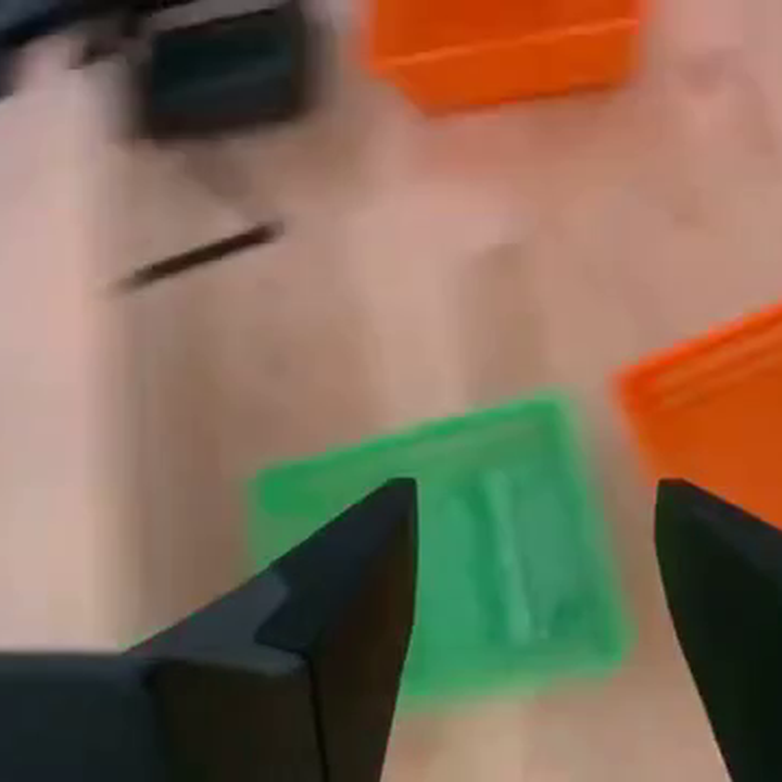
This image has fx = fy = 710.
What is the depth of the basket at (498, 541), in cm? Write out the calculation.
Physical size ≈ 12.5 cm
Edges: (404, 429), (465, 696)
Size in the image = sqrt((465 - 404)^2 + (696 - 429)^2) = 274 px
Depth = focal length * physical size / size in the image = 710 * 12.5 / 274 = 32.4 cm
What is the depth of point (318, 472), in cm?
34.7
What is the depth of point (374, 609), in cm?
8.0
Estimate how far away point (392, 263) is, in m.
0.380
